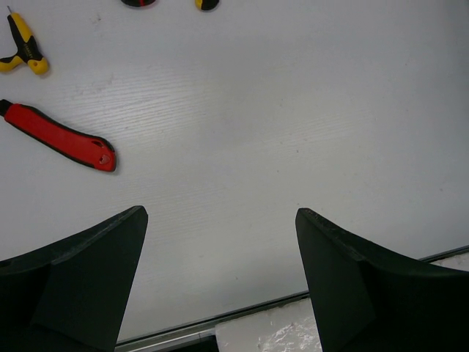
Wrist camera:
Am I, at my fingertips, closer than 0.2m to the red utility knife?
no
Am I, at my fingertips, closer than 0.6m to the small yellow-and-black T-handled key near column 28, row 54?
yes
